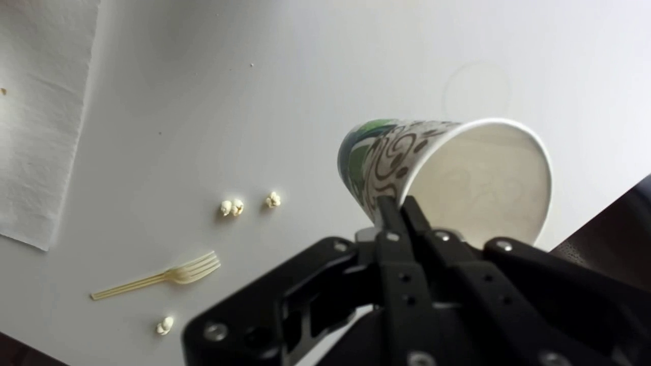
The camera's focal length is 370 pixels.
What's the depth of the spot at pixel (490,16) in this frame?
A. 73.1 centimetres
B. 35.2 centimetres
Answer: B.
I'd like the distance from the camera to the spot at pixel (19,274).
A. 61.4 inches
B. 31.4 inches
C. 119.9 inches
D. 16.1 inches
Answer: D.
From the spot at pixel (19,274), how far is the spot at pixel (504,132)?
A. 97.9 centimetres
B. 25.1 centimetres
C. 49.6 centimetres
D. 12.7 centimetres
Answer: C.
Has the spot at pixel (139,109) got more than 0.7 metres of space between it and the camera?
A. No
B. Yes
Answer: A.
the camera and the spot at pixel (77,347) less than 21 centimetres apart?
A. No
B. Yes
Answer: A.
